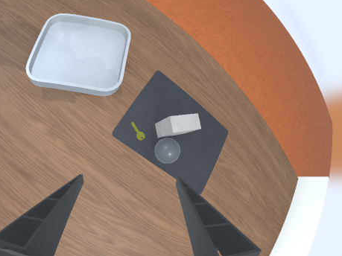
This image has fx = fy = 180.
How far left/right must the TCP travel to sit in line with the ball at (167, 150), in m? Right: 0.065 m
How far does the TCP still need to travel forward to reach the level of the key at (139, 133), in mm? 239 mm
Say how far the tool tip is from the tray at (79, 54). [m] 0.351 m
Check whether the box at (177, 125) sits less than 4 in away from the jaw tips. No
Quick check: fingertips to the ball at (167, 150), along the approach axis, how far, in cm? 19.2 cm
